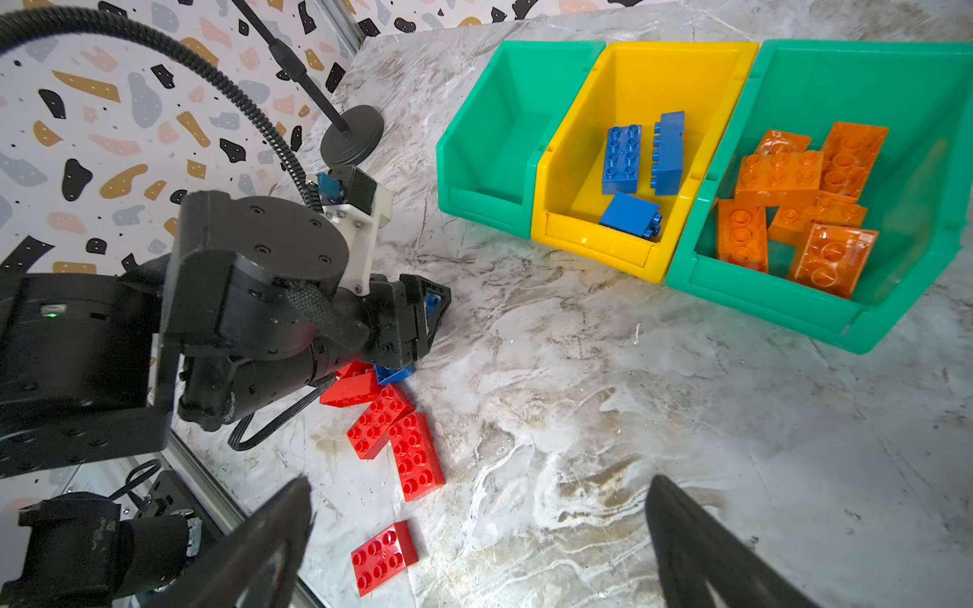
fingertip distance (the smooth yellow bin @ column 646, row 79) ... 14.3 inches
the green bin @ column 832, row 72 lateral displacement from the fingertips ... 9.9 inches to the right
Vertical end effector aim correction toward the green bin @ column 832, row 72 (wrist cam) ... Up
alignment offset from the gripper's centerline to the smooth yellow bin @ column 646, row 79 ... 6.0 inches to the right and 4.7 inches up
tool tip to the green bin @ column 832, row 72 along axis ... 8.9 inches
